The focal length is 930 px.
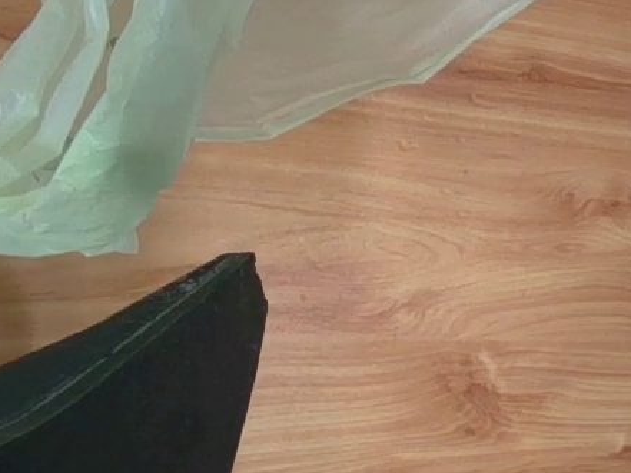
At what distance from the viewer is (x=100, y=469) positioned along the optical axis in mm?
101

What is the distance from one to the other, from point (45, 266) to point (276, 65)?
0.115 m

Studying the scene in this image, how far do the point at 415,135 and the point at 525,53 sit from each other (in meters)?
0.060

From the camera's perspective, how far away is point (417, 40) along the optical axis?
1.067ft

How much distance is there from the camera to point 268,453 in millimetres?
401

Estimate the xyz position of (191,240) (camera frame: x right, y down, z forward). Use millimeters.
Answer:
(-46, 1, 381)

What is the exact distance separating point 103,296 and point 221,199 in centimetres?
5.7

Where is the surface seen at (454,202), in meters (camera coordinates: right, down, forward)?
(0.060, -0.015, 0.392)

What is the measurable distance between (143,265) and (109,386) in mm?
280

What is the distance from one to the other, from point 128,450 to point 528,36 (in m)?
0.317

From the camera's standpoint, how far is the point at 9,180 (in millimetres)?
158

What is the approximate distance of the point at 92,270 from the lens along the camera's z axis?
378 millimetres

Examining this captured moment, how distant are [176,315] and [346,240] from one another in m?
0.269

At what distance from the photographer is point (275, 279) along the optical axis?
1.272 feet

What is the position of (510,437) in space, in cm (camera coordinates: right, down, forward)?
(8.9, 9.1, 41.5)

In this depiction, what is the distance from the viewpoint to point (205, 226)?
380mm

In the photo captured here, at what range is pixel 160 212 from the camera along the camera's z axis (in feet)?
1.235

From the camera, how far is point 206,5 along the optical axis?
0.149m
